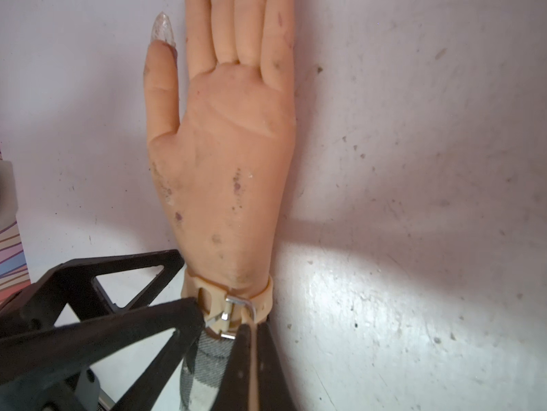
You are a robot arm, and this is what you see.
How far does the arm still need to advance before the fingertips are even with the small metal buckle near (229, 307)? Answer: 2.3cm
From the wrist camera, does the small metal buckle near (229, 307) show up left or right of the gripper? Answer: left
